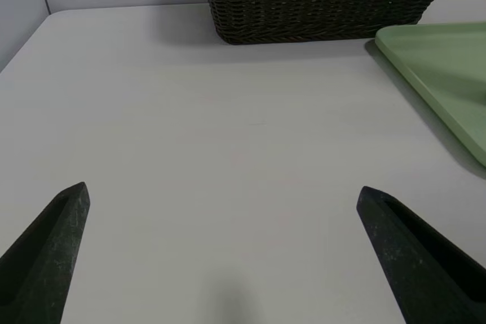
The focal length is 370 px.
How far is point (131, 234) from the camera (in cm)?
22.9
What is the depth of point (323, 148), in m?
0.282
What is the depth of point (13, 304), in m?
0.074
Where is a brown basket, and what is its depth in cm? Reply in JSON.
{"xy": [253, 21], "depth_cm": 40.6}
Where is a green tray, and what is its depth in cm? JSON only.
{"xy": [446, 57], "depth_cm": 37.8}
